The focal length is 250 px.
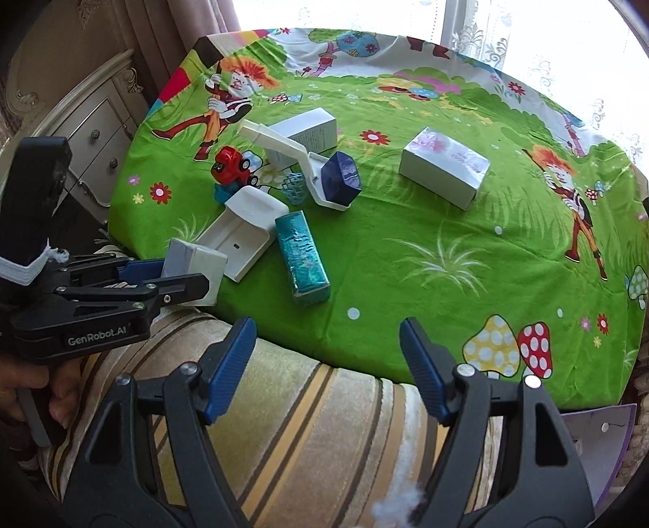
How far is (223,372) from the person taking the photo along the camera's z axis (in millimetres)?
76

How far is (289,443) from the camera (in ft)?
0.32

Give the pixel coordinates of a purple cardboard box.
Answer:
[600, 431]

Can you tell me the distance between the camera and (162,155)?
0.28 m

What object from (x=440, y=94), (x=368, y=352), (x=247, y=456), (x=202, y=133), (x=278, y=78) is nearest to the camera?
(x=247, y=456)

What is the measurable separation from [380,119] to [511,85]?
0.39 metres

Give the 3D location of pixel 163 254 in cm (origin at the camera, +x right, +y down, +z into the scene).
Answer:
(-18.0, 0.3, 23.0)

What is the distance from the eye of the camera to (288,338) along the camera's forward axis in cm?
19.1

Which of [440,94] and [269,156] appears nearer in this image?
[269,156]

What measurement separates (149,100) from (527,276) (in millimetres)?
910

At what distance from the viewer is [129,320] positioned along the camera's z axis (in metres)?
0.09

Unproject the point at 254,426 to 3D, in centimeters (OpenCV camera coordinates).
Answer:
(-3.9, 9.1, 10.3)

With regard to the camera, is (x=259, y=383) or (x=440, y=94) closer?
(x=259, y=383)

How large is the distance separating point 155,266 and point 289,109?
0.31 m

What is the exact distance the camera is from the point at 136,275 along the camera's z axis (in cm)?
14.9

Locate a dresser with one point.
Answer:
[93,134]

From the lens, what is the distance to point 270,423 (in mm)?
106

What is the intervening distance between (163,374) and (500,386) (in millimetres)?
174

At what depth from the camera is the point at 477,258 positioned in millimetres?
209
